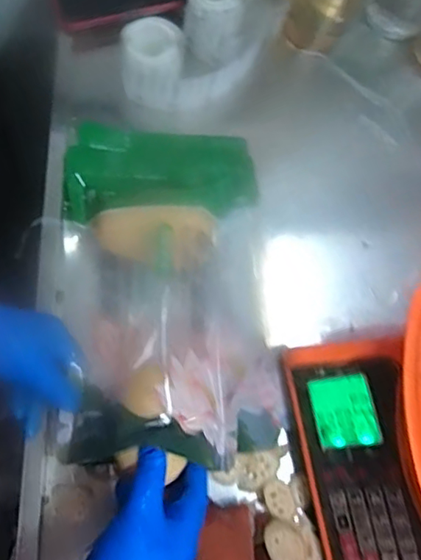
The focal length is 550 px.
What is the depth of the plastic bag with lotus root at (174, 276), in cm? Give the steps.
Edge pixels: (174, 133), (174, 455)
Real size ≈ 31.3 cm
Size in the image = 455 - 133 = 322 px
Distance from the camera = focal length × real size / size in the image = 550 × 31.3 / 322 = 53.5 cm
